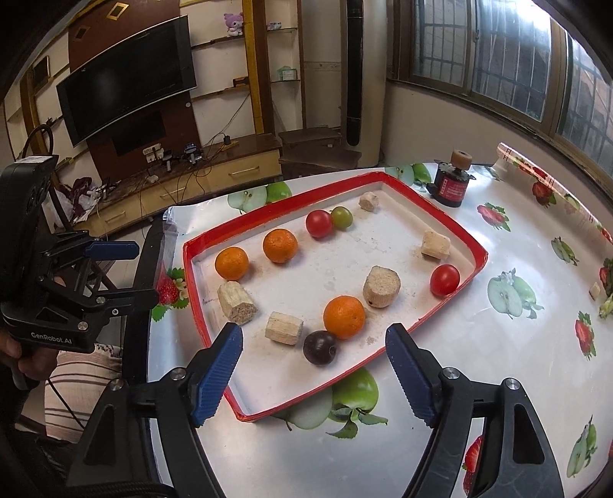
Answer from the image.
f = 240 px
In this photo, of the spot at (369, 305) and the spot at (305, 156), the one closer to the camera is the spot at (369, 305).
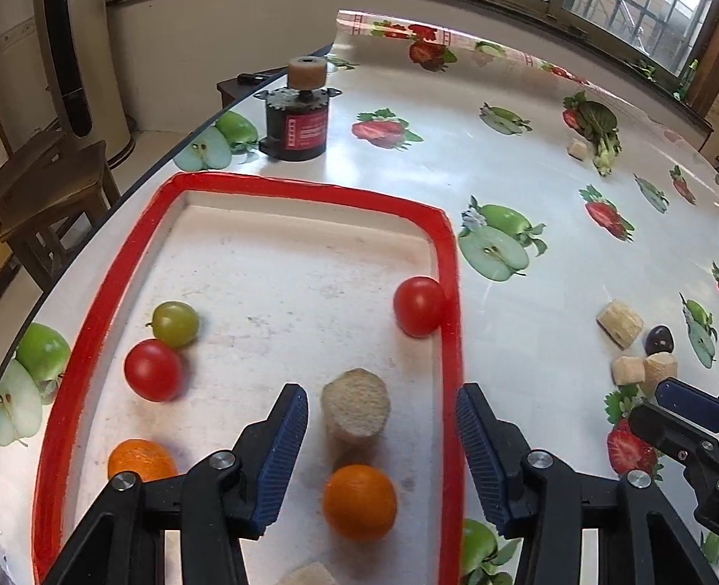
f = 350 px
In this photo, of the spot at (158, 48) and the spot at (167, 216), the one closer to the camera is the spot at (167, 216).
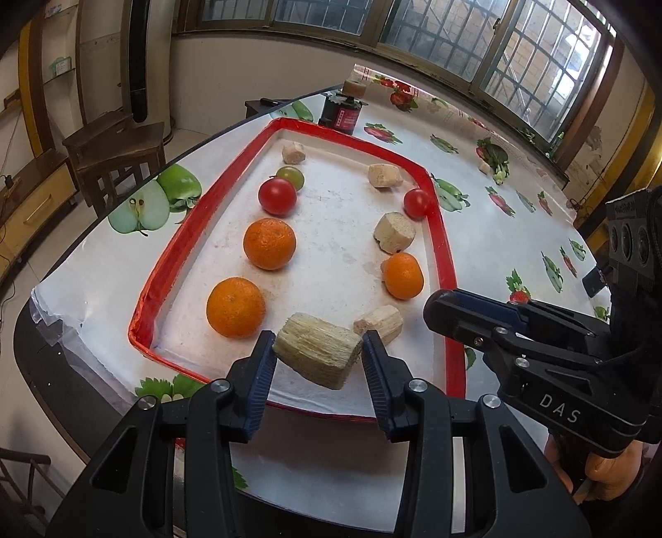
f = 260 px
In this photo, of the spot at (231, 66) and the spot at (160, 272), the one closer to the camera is the spot at (160, 272).
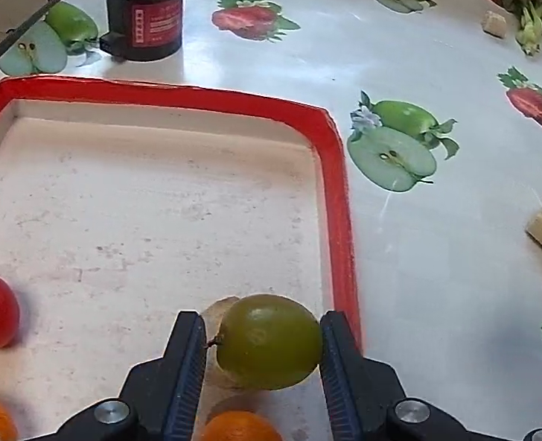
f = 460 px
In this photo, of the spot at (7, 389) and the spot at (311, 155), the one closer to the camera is the spot at (7, 389).
